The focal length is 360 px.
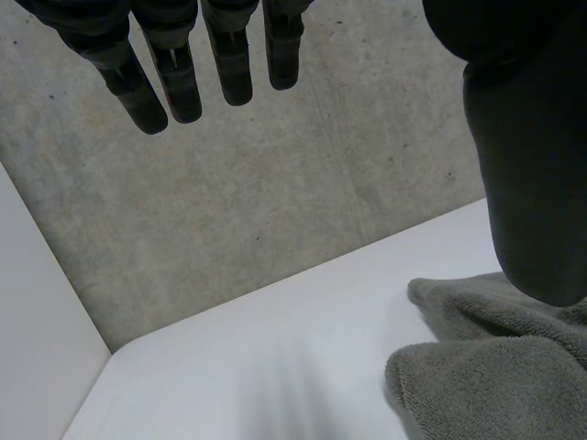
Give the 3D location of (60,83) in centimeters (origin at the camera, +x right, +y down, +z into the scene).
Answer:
(-39.7, -23.7, 60.6)

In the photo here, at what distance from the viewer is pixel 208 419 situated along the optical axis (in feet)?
1.378

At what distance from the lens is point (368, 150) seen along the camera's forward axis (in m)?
0.713

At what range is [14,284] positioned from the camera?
1.753ft

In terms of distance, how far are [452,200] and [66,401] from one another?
787mm

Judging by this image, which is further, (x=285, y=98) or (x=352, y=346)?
(x=285, y=98)

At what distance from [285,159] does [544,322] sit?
49.6 cm

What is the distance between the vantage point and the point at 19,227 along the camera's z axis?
593 millimetres

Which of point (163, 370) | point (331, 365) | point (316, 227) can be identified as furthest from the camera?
point (316, 227)

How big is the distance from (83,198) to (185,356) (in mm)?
341

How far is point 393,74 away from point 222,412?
25.10 inches

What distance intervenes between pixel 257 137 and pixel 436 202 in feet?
1.301

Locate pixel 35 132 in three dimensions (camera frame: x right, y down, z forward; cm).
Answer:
(-44.7, -15.7, 61.5)

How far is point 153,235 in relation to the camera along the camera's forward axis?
0.685 m

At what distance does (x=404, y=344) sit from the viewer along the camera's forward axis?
0.422 metres

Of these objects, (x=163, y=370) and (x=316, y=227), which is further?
(x=316, y=227)

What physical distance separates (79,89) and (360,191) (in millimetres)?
543

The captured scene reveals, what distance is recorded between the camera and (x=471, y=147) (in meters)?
0.745

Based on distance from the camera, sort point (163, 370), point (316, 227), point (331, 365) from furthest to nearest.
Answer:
point (316, 227) → point (163, 370) → point (331, 365)

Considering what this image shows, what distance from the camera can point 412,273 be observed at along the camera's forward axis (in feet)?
1.895

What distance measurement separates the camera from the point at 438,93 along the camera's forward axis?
0.709m

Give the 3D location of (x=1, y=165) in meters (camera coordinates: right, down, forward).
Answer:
(-0.498, -0.098, 0.606)

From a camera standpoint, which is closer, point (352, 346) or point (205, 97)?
point (352, 346)
